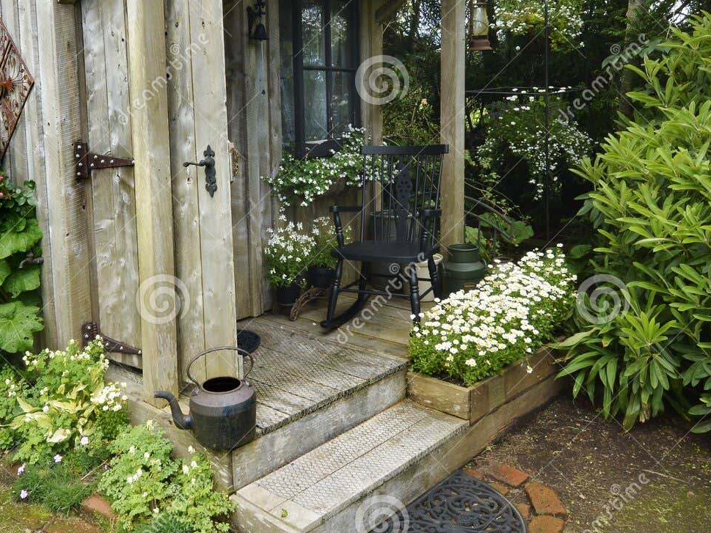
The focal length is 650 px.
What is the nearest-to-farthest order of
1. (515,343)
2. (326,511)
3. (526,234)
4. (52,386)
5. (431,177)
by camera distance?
(326,511) → (52,386) → (515,343) → (431,177) → (526,234)

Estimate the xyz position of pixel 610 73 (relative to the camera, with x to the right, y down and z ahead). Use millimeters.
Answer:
(2045, -1575, 5416)

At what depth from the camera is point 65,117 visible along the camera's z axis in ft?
9.64

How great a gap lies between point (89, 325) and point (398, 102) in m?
3.72

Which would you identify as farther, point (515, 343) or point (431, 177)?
point (431, 177)

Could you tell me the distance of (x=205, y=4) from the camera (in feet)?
8.30

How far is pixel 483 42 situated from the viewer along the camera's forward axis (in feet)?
16.4

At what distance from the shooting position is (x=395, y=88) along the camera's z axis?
5545 millimetres

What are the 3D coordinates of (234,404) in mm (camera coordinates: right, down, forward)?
(-476, 533, 2535)

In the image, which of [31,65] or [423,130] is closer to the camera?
[31,65]

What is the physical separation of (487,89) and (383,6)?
5.09 ft

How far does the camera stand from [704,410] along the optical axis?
341cm

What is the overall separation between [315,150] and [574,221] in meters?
2.62

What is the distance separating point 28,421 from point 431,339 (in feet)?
6.69

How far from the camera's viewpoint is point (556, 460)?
3.44m

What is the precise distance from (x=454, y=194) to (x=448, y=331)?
1357 mm

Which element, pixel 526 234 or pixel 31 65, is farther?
pixel 526 234

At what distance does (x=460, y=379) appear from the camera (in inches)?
136

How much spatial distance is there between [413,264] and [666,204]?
1294mm

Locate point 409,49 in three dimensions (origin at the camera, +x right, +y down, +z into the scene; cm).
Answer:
(54, -219, 645)

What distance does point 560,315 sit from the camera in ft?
13.1

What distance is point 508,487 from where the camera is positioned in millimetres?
3191

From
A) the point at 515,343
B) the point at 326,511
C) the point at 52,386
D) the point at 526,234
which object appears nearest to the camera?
the point at 326,511
